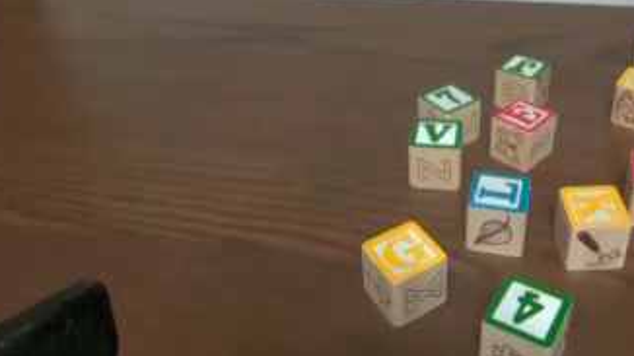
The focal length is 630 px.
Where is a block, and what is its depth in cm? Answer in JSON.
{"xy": [522, 343], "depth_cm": 25.2}
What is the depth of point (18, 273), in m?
0.323
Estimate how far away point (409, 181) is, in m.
0.376
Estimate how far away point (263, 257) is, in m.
0.331
